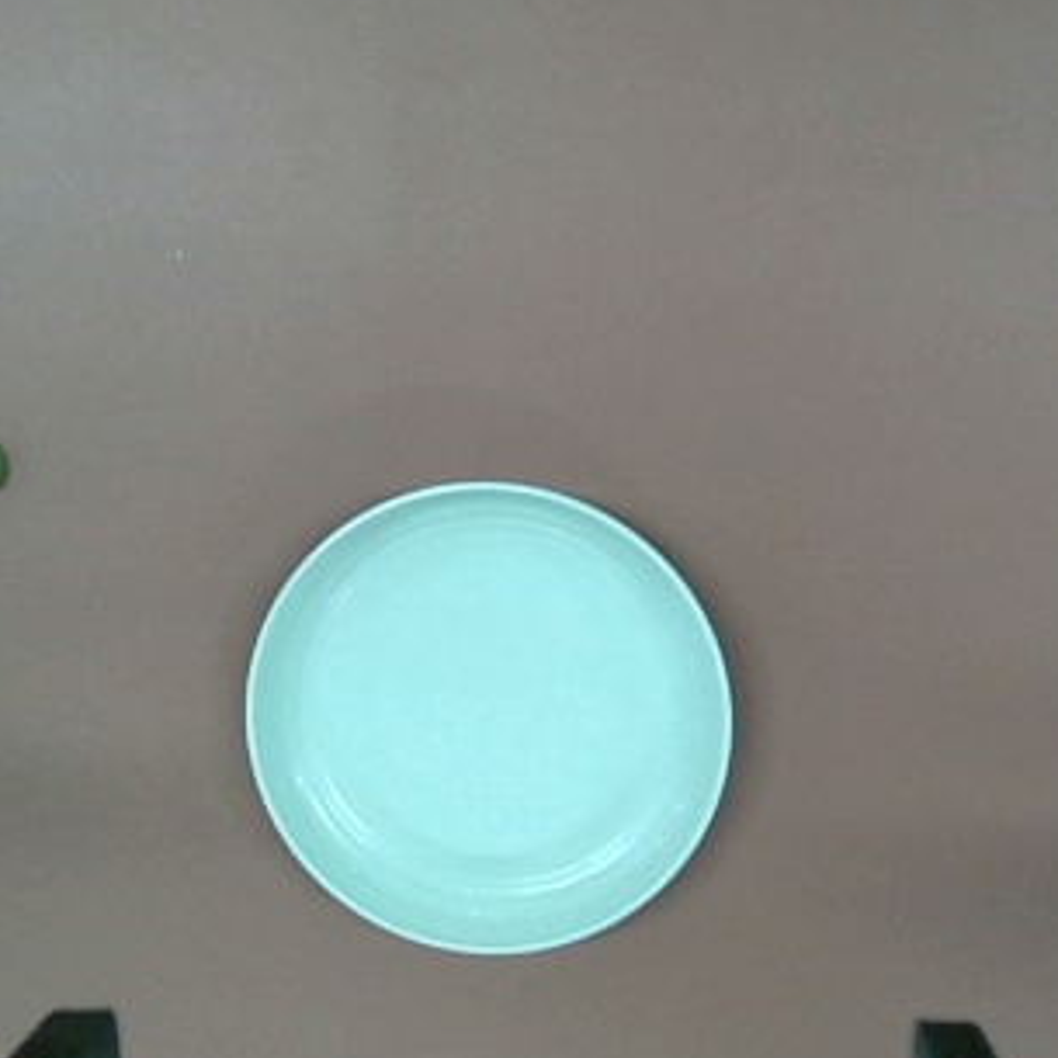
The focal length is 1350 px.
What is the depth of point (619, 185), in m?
0.535
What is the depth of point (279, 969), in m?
0.596
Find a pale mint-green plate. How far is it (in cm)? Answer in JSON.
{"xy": [487, 695], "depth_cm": 56.7}
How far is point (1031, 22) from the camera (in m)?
0.517
